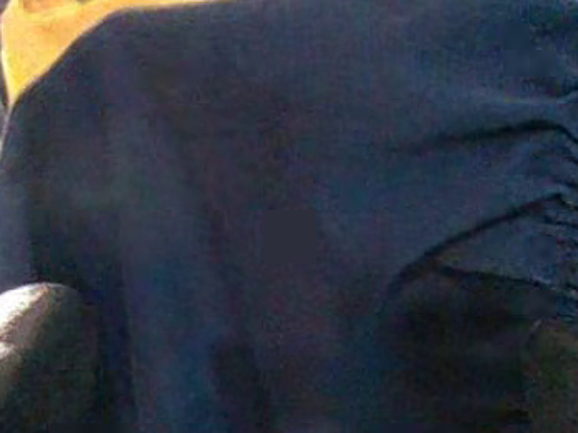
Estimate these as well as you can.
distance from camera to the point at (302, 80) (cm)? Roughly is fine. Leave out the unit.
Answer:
12
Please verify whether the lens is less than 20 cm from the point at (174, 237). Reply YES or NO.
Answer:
YES
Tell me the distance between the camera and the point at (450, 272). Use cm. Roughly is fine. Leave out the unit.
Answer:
11
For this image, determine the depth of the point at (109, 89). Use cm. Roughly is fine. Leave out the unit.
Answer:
13
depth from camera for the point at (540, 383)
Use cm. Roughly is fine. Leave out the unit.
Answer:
10
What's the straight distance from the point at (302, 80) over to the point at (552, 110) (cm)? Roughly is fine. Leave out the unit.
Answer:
4
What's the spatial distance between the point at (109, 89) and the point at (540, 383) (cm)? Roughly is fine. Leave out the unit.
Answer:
10
